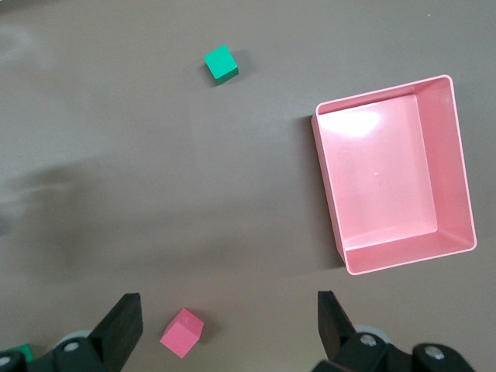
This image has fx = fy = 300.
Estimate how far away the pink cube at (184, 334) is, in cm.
61.9
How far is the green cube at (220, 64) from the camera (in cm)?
57.7
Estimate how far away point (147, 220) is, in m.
0.65
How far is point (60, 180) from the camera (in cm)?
64.5
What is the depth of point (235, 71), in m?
0.59
